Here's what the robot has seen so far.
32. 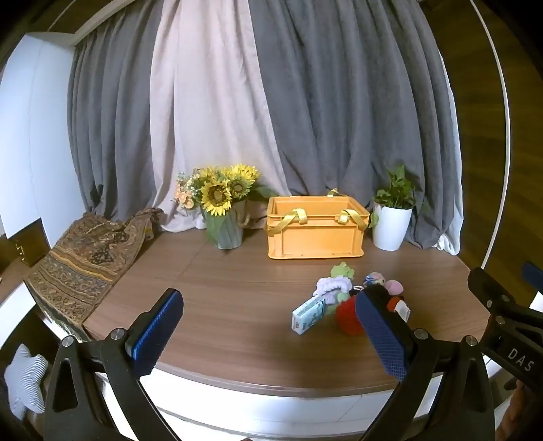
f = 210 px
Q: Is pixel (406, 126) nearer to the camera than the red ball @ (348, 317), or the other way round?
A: The red ball @ (348, 317).
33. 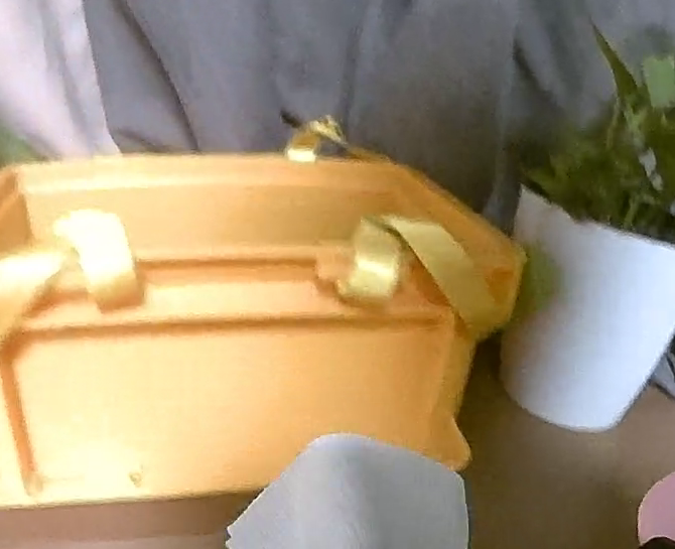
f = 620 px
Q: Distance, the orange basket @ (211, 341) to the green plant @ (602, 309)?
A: 243 mm.
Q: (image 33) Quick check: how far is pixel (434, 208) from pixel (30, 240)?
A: 266 mm.
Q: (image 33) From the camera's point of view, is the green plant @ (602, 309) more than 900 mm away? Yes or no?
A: No.
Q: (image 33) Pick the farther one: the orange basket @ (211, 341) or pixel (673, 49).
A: Pixel (673, 49).
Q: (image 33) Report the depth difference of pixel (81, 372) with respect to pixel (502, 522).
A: -49 mm.
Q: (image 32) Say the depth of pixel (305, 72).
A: 536 mm.
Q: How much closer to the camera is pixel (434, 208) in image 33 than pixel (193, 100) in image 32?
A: 223 mm.
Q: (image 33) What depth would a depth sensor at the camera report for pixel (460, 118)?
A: 444 mm.
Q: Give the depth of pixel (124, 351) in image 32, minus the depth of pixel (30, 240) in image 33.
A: -336 mm.
